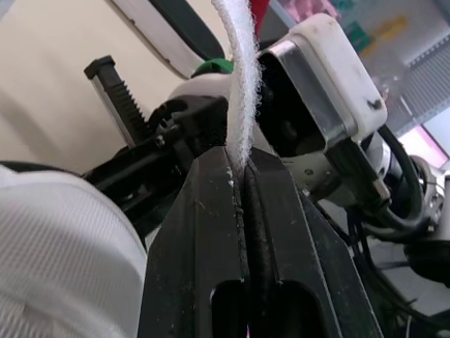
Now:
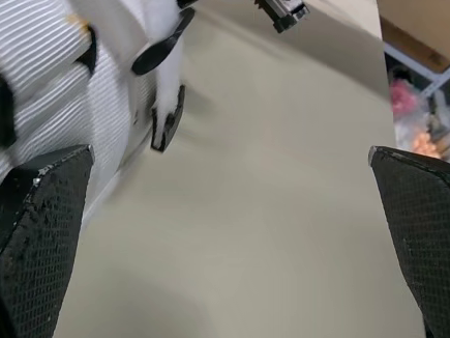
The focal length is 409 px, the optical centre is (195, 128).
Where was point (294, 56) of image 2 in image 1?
hidden
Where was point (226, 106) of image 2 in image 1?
hidden
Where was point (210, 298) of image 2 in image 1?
out of view
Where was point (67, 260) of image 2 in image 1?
on the gripper
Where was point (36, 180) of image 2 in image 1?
on the gripper
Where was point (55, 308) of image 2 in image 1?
on the gripper
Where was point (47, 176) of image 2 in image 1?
on the gripper
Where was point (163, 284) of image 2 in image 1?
out of view
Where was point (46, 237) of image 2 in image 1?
on the gripper
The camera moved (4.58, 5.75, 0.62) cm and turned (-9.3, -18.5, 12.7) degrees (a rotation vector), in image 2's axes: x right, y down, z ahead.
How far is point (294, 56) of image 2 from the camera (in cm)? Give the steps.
Match in image 1: hidden, so can't triangulate
Estimated depth: about 23.7 cm
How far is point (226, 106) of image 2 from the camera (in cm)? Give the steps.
Match in image 1: hidden, so can't triangulate
Estimated depth: about 18.6 cm
